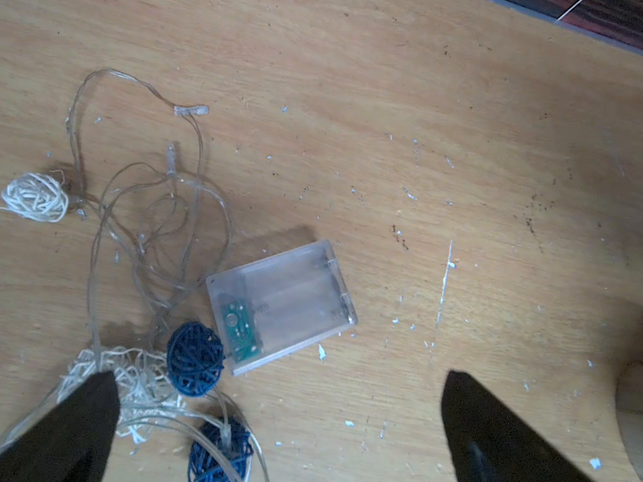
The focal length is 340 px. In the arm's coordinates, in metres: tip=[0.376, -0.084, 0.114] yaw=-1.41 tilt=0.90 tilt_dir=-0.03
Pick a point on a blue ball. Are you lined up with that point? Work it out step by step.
Blue ball: pixel (193, 356)
Spot straight below the gripper: (227, 371)
Offset right in the picture ≈ -0.020 m
Offset up in the picture ≈ 0.007 m
Picture right, in the arm's axes = (cos(yaw), sin(yaw)) = (cos(-1.41), sin(-1.41)) = (0.160, -0.987)
Picture up, in the arm's axes = (-sin(yaw), cos(yaw)) = (0.987, 0.160)
Move = offset right × picture right + offset up × picture up = -0.020 × (0.160, -0.987) + 0.007 × (0.987, 0.160) = (0.004, 0.021) m
Target = tip + move = (0.376, -0.084) + (0.004, 0.021) = (0.380, -0.063) m
Length of the move = √(0.004² + 0.021²) = 0.021 m
Lined up (within 0.02 m)? 0.021 ≥ 0.02, so no
